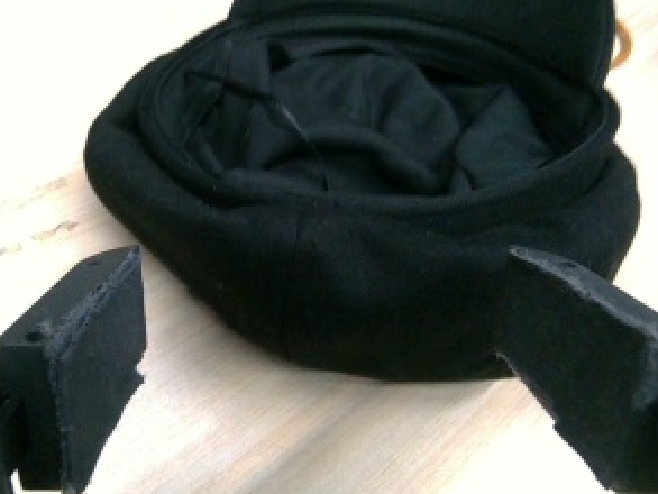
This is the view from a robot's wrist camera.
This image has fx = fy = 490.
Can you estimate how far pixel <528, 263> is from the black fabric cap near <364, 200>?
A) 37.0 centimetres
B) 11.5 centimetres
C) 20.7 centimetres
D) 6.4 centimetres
D
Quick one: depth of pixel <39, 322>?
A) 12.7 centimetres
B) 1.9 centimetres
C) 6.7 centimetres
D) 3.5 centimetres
C
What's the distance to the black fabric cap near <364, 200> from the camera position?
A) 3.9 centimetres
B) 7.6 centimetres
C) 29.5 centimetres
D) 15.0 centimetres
D
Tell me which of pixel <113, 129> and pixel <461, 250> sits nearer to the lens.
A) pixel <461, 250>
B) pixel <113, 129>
A
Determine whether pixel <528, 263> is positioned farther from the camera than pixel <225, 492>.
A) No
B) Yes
A
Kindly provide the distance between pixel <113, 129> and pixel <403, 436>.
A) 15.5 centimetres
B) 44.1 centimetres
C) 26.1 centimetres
A
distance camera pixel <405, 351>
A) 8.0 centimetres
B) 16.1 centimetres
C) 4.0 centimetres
B
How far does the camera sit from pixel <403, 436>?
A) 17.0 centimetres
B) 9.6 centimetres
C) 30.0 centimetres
A
